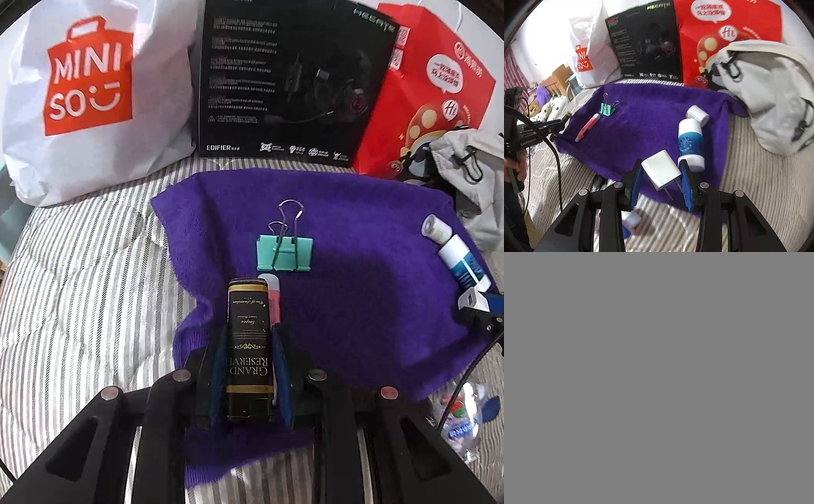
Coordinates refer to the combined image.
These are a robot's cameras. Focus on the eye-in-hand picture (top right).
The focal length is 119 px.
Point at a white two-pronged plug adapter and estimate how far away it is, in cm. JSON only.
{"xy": [661, 170], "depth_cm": 10.0}
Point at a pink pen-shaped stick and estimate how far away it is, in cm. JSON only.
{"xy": [587, 130], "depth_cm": 24.6}
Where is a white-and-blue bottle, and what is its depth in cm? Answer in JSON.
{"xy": [690, 144], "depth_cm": 15.2}
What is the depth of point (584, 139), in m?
0.236
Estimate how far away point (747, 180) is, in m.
0.139
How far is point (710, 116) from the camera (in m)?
0.214
